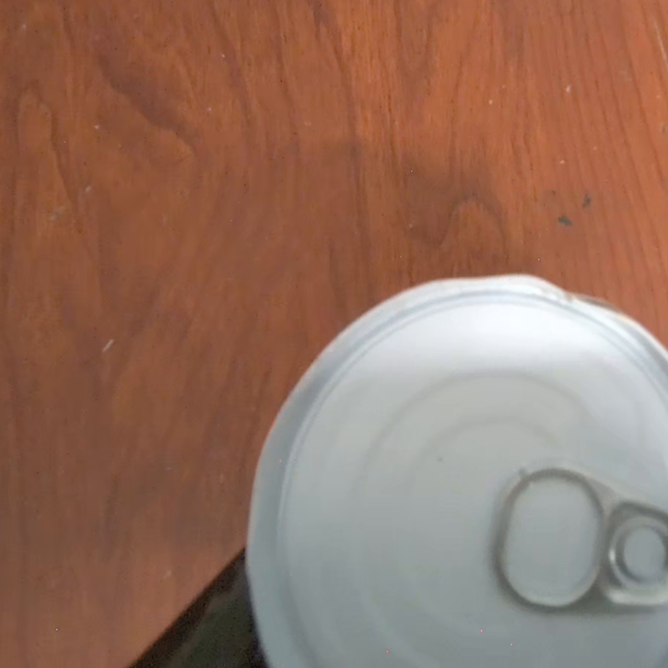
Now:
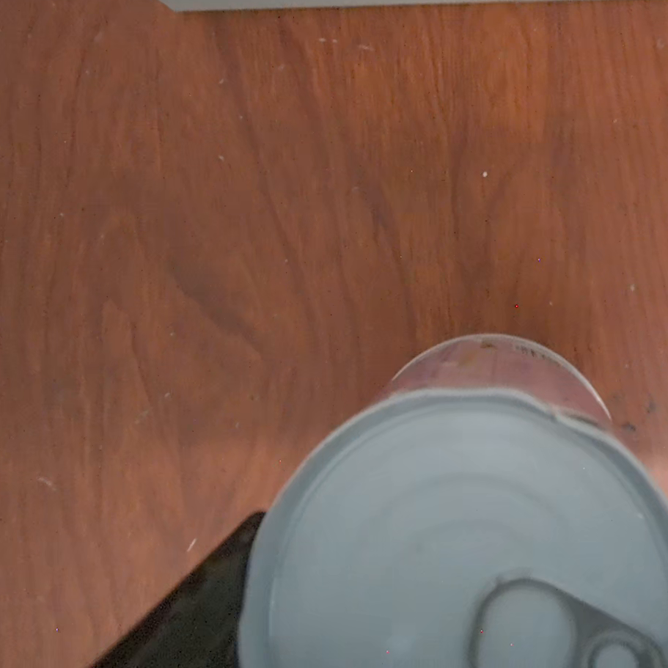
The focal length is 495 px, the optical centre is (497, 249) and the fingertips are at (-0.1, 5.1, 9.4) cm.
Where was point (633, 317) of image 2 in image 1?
[568, 116]
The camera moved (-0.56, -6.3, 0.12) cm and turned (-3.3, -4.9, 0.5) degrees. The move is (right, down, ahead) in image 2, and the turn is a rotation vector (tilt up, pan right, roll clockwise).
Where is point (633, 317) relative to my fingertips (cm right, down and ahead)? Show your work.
In image 1: (568, 116)
Lens distortion: small
Corrected for the turn = (568, 116) rotated by (3.3, 4.9, -0.5) degrees = (612, 82)
Shift in y = 82 − 317 = -235 px
Pixels from centre = 82 − 249 = -167 px
Depth = (focal length × move down − pixels from centre × move ahead) ÷ shift = (495 × (-6.3) − (-167) × 0.12) ÷ (-235) = (-3118.5 − (-20.04)) ÷ (-235) = -3098.46 ÷ (-235) = 13.2 cm
Right of the camera = (x − centre x) × depth ÷ focal length = (633 − 497) × 13.2 ÷ 495 = 3.6 cm
Down from the camera = (y − centre y) × depth ÷ focal length = (317 − 249) × 13.2 ÷ 495 = 1.8 cm
From the fingertips = (right, down, depth) − fingertips = (3.6, 1.8, 13.2) − (-0.1, 5.1, 9.4) = (3.7, -3.3, 3.8) cm
Between the fingers? no
